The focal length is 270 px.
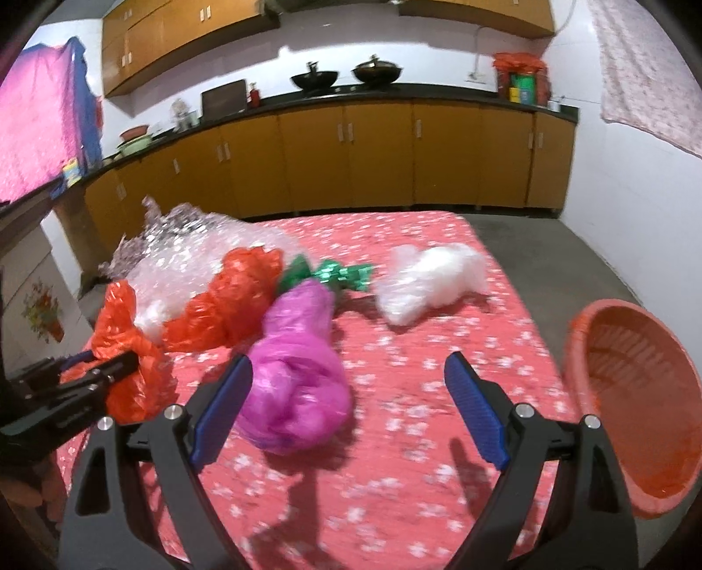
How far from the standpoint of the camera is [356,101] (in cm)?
119.3

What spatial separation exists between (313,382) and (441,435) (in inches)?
3.59

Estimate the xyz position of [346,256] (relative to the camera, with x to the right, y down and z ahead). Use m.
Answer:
(-0.005, -0.038, 0.337)

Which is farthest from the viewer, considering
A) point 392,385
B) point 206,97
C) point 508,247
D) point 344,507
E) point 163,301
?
point 206,97

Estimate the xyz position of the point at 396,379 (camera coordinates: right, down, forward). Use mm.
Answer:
(34, 69, 191)

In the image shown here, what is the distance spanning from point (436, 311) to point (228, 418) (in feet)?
0.674

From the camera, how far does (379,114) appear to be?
1.231 meters

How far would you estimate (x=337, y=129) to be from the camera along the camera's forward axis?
129.8cm

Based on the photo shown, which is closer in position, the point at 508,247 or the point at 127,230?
the point at 508,247

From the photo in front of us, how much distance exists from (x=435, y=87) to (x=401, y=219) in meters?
1.782

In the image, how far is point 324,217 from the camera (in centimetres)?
44.1

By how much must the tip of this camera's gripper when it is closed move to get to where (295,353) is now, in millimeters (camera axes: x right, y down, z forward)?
(-33, 1, 18)

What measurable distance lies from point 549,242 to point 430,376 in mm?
1561

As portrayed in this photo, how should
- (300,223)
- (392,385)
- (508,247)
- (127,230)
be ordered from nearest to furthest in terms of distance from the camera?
(392,385), (300,223), (508,247), (127,230)

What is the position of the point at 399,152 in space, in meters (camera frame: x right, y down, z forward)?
(0.273, -0.753, 1.358)

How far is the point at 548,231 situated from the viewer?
135.3 centimetres

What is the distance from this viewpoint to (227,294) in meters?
0.172

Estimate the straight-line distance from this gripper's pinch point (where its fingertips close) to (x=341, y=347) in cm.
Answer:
9.3

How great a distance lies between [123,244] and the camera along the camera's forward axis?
0.250 metres

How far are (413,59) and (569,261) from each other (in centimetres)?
167.3

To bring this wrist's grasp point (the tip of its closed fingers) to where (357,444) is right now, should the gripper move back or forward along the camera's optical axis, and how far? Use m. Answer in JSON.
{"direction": "forward", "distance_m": 0.023}

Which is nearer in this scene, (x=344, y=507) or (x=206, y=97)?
(x=344, y=507)

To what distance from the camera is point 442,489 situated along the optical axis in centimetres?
11.9

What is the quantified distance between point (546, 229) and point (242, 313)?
6.014 ft

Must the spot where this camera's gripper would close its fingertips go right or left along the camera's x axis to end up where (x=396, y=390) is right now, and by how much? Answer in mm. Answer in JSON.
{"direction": "right", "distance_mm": 32}

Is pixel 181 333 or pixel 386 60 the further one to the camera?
pixel 386 60

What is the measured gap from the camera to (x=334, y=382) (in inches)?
5.95
